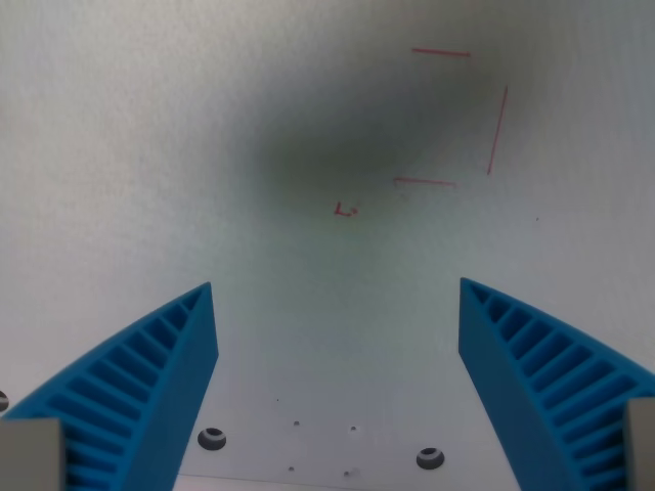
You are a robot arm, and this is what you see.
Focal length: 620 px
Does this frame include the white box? Nope.
Point to the white table, then give the depth in m. (Use "NOT_FOUND" if it's out of view.) (124, 153), 0.324 m
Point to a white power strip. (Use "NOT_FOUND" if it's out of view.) NOT_FOUND
